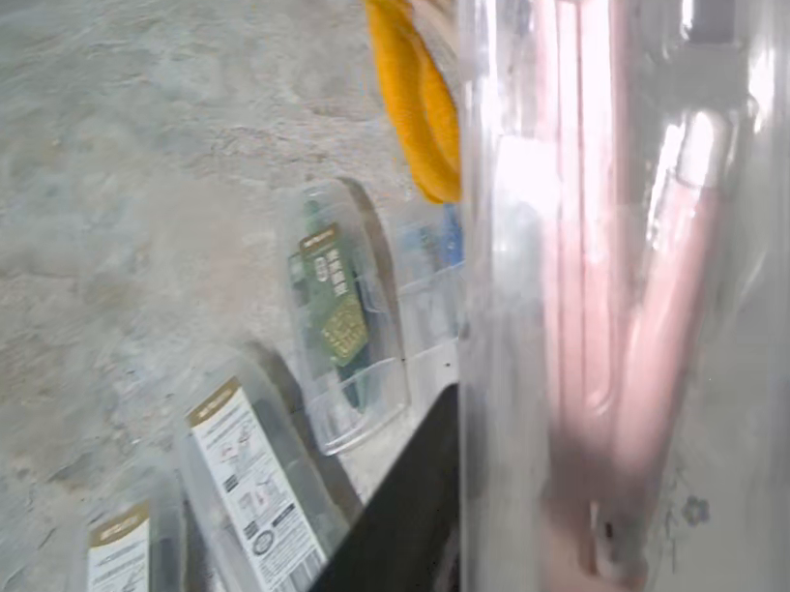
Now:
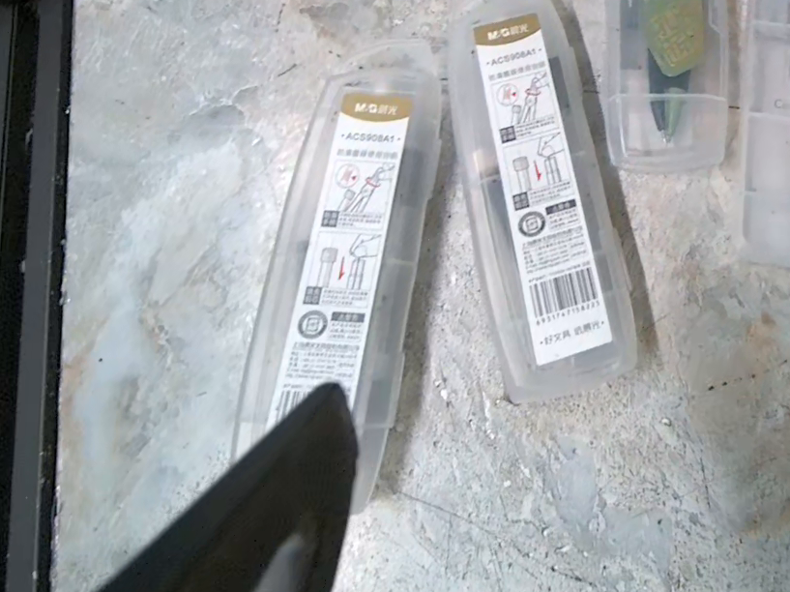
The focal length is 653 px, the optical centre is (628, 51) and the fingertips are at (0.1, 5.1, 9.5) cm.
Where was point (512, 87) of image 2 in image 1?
[226, 445]
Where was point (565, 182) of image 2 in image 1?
[283, 493]
